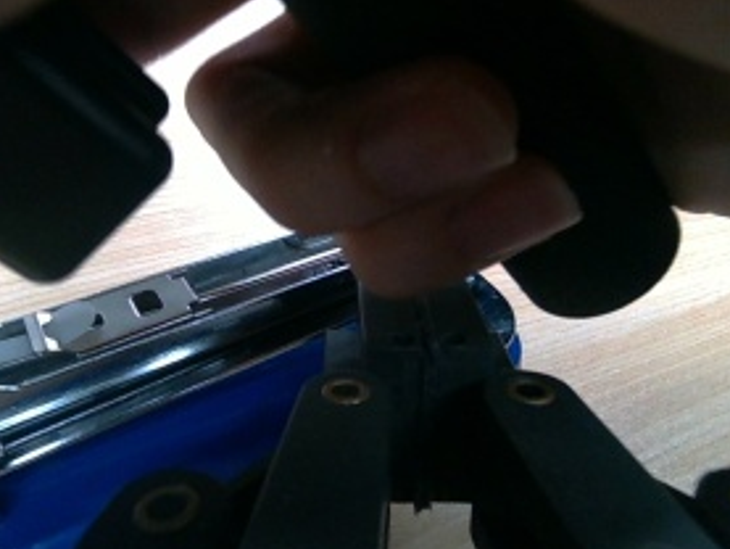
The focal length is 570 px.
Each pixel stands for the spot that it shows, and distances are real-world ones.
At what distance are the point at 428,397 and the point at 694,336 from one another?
0.104 m

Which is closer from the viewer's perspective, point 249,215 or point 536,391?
point 536,391

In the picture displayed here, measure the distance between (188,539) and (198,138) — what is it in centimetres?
17.8

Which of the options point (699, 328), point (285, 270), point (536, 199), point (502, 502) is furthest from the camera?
point (699, 328)

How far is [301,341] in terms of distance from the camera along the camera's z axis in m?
0.103

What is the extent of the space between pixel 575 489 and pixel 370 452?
2.3 cm

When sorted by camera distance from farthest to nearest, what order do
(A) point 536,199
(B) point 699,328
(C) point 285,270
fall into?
(B) point 699,328 → (C) point 285,270 → (A) point 536,199

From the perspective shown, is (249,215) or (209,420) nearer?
(209,420)

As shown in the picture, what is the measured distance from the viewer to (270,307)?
100mm

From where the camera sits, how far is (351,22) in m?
0.045

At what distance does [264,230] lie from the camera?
16.9cm

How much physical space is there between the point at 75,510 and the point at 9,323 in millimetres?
30

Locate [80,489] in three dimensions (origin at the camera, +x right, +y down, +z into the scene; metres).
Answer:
(-0.043, 0.032, 0.084)

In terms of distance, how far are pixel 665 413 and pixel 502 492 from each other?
0.248 feet

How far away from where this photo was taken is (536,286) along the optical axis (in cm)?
6.8

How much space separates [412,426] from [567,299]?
0.033 m

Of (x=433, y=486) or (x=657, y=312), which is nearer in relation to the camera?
(x=433, y=486)

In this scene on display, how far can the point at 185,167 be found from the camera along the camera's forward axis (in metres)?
0.192

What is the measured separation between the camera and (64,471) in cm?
8.4

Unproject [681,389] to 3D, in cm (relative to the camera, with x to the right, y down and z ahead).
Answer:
(7.6, 2.7, 13.9)

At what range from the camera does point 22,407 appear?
81 millimetres

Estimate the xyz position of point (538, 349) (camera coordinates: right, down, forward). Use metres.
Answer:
(0.043, 0.019, 0.144)

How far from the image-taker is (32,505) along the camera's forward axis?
0.268ft
